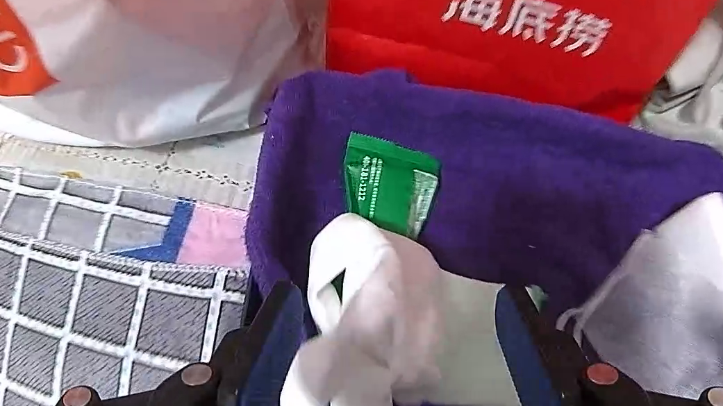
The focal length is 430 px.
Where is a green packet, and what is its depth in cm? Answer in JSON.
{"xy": [392, 193], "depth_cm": 23.4}
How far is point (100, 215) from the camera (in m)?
0.201
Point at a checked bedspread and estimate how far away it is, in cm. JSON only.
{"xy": [57, 291], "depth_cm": 17.4}
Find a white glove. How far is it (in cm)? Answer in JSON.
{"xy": [377, 312], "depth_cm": 14.5}
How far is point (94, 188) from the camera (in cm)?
20.8
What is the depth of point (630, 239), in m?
0.254
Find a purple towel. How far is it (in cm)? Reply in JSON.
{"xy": [544, 179], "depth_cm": 26.6}
